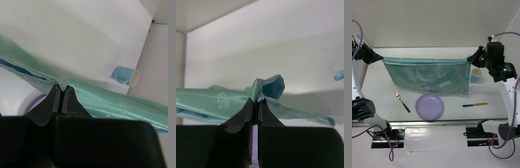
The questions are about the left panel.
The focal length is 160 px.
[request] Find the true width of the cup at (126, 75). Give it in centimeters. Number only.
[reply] 7.8
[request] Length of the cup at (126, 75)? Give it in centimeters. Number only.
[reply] 12.7
